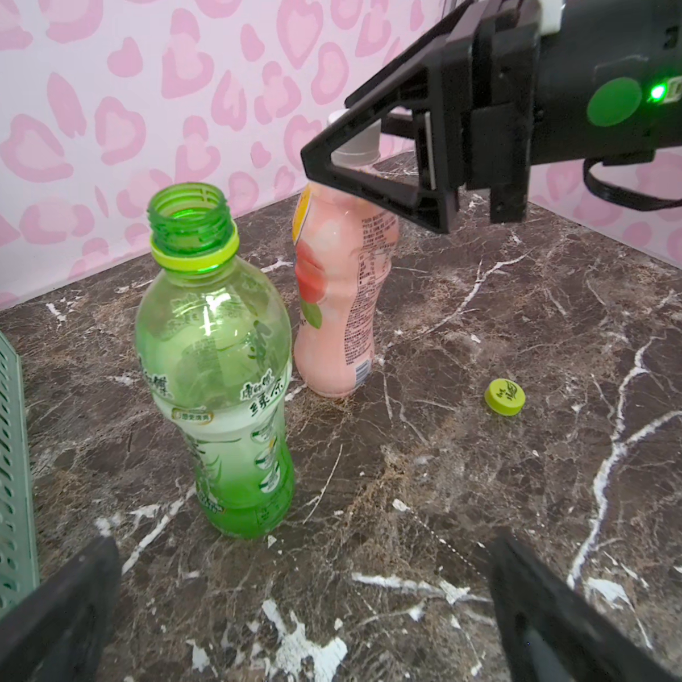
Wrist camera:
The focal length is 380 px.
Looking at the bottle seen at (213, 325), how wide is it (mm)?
59 mm
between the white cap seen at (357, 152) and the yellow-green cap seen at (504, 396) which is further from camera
the yellow-green cap
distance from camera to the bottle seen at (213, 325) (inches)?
5.5 in
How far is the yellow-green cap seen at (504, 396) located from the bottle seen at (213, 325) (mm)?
286 mm
